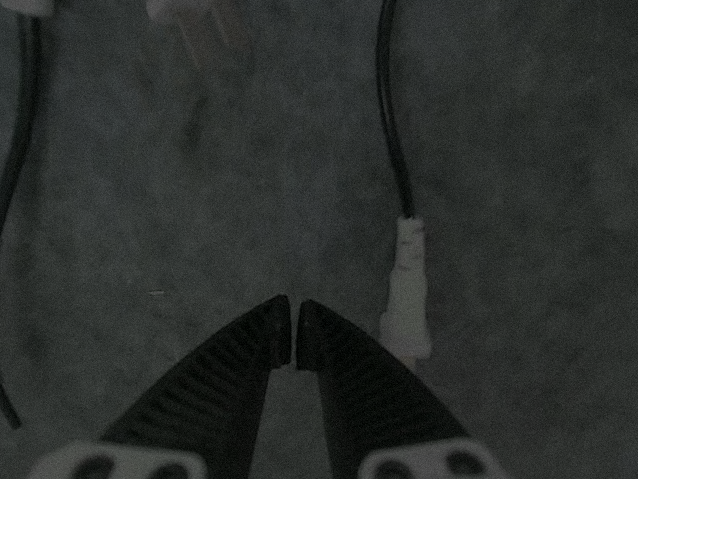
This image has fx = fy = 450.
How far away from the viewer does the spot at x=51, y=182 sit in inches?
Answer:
5.2
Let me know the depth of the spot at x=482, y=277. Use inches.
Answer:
5.8
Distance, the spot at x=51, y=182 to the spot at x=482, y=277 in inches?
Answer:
5.3
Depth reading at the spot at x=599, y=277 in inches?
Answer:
5.8
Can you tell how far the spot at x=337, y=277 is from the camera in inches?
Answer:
5.7
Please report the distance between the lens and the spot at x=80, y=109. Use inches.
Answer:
4.9
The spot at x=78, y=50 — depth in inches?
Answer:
4.7
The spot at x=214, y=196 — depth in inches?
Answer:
5.3
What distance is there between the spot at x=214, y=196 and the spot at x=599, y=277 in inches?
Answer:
5.0
